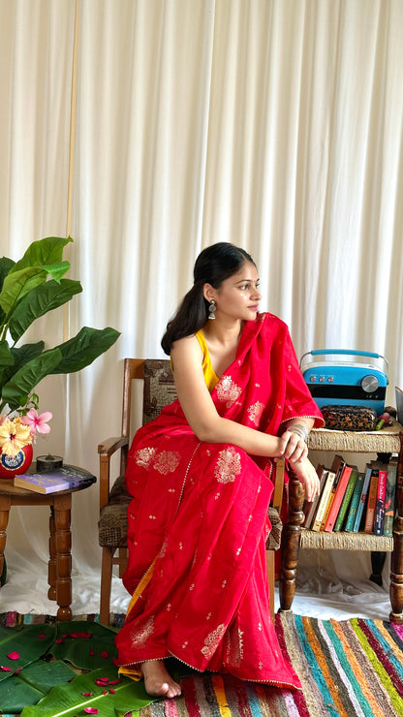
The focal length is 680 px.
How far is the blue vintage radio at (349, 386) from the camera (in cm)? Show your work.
Edges: (303, 378), (388, 378)
Physical span: about 32.8 cm
Span in pixels = 388 - 303 = 85 px
Depth = focal length * physical span / span in pixels = 680 * 32.8 / 85 = 262.4 cm
